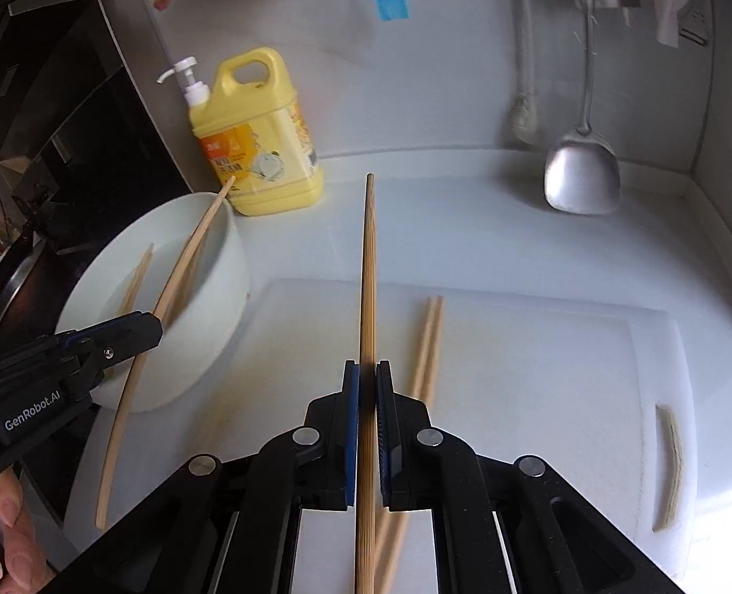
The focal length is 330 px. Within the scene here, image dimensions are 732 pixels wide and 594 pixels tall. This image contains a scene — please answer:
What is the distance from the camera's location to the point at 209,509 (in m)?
0.051

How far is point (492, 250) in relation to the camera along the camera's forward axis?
0.303 m

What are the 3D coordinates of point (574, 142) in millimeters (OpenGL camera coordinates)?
(218, 161, -264)

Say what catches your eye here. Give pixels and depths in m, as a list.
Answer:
- steel spatula (583, 177): 0.278 m
- white plastic cutting board (550, 360): 0.209 m

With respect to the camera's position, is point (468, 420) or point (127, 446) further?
point (127, 446)

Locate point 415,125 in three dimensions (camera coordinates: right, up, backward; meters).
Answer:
(0.062, 0.217, -0.374)

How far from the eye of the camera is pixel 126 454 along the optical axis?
0.781 feet

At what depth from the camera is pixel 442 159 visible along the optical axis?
15.28 inches

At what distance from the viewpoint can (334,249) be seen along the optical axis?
13.90 inches

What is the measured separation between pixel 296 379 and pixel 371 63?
0.354 metres

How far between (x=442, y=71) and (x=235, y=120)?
246mm

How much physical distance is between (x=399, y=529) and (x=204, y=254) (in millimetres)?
357

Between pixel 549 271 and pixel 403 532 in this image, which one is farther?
pixel 549 271

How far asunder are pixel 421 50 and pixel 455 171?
164 millimetres

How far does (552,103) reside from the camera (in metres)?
0.289

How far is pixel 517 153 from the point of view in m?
0.352

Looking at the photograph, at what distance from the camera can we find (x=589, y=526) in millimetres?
42

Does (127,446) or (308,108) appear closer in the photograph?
(127,446)
